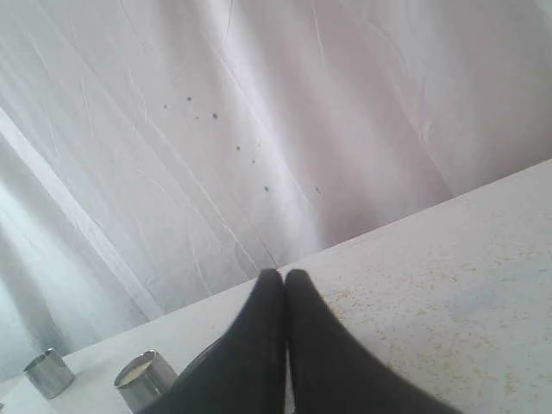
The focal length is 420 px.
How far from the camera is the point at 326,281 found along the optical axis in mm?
685

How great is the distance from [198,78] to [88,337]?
765 millimetres

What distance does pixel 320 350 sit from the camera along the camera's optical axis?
0.076 meters

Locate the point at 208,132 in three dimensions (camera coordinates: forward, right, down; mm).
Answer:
(846, -133, -113)

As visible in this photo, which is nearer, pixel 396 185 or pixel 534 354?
pixel 534 354

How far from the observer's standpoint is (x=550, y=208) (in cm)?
53.7

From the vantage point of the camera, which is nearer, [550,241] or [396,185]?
[550,241]

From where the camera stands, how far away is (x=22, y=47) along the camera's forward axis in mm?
873

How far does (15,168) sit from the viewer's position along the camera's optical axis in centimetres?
97.8

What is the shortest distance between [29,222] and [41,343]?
0.386m

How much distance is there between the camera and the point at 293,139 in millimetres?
807

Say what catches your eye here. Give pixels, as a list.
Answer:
- filled cup (145, 380)

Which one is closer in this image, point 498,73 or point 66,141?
point 498,73

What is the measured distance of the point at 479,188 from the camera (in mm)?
692

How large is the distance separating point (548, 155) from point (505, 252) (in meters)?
0.302

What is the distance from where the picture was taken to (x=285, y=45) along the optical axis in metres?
0.753

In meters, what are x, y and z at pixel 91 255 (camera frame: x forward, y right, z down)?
(1.026, -0.439, 0.159)

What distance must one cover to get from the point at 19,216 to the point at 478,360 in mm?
1022
